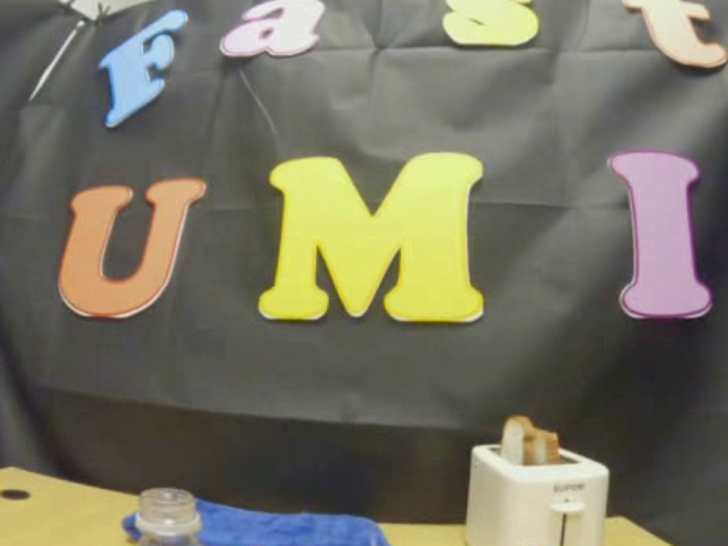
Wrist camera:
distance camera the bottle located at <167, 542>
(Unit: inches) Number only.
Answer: 7.5
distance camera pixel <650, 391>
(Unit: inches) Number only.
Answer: 27.7
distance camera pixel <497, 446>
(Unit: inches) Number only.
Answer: 25.7
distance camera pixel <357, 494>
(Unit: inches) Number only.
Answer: 29.1
